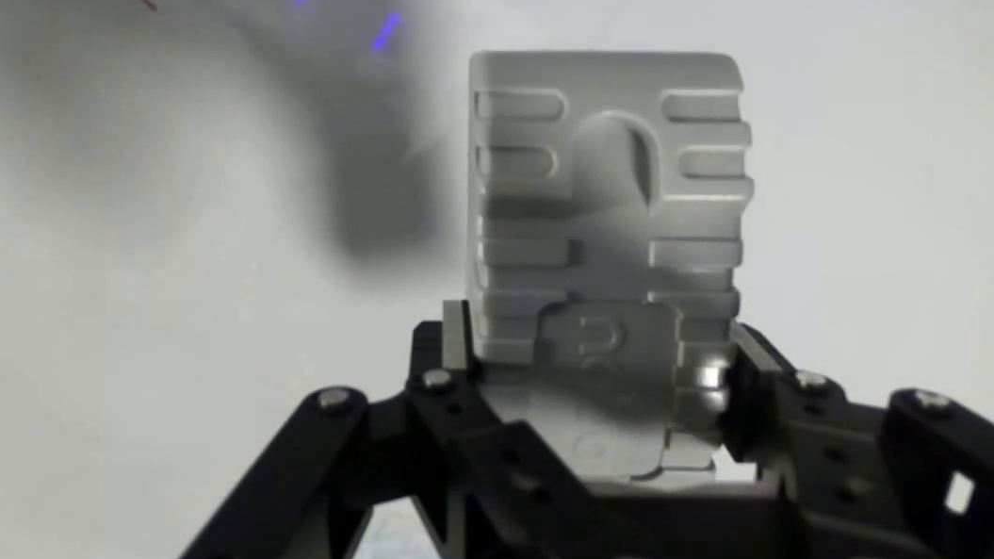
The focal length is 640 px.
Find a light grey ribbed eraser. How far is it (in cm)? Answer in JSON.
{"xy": [611, 133], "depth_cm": 13.2}
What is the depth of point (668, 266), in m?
0.136
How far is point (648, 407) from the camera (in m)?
0.142
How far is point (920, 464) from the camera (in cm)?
11.2
